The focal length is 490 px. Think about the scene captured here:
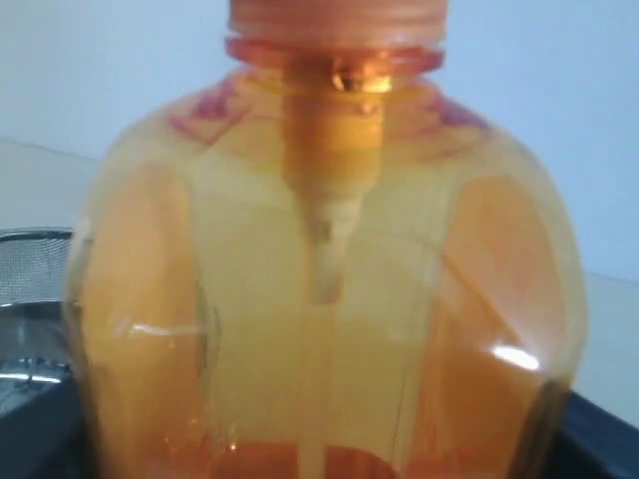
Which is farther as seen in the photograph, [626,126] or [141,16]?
[141,16]

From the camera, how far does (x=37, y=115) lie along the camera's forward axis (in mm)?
641

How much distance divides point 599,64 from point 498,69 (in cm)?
7.1

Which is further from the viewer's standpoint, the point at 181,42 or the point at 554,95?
the point at 181,42

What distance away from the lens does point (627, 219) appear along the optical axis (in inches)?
16.15

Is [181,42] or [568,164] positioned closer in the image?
[568,164]

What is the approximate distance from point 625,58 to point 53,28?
0.574 metres

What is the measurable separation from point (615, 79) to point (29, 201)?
53.5cm

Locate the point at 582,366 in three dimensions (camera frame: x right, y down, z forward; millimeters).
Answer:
(172, 96, 323)

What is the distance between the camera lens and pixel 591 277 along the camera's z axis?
417mm

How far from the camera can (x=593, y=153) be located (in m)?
0.398

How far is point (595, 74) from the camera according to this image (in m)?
0.374

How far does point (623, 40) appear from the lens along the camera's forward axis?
357mm

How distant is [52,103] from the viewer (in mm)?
621

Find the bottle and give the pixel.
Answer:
[329,300]

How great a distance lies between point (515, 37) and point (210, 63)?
0.952 ft

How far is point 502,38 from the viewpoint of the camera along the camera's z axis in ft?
1.275

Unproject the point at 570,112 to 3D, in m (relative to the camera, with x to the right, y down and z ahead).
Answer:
(0.199, -0.085, 0.392)
